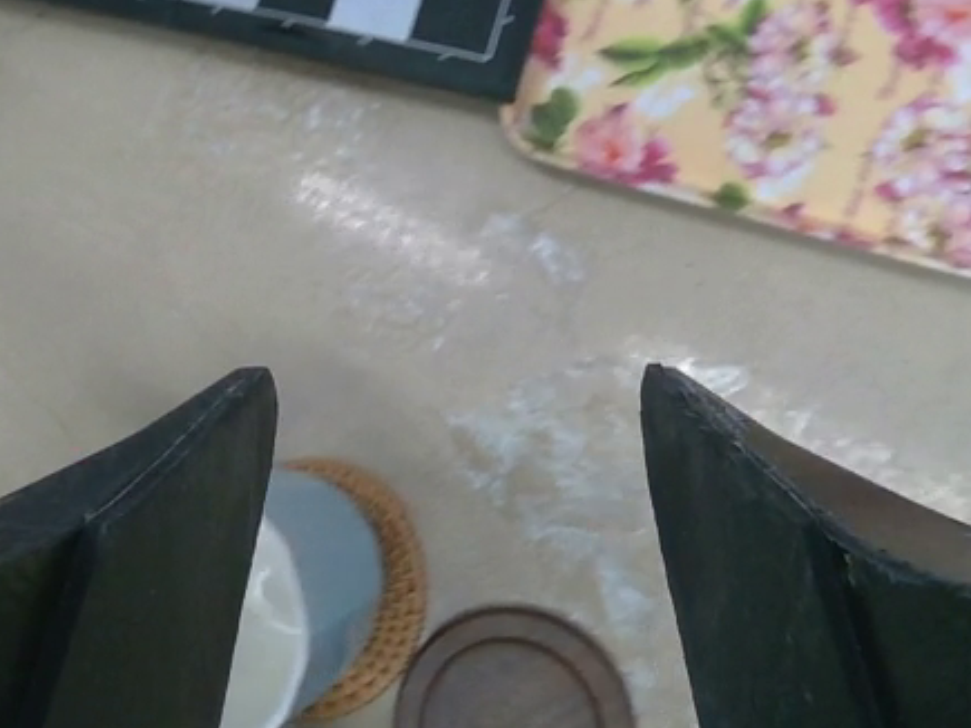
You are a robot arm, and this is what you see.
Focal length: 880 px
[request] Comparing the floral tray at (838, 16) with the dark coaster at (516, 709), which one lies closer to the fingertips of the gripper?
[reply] The dark coaster
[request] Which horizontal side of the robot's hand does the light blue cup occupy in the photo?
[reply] Left
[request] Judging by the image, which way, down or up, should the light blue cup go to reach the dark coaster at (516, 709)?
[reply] Down
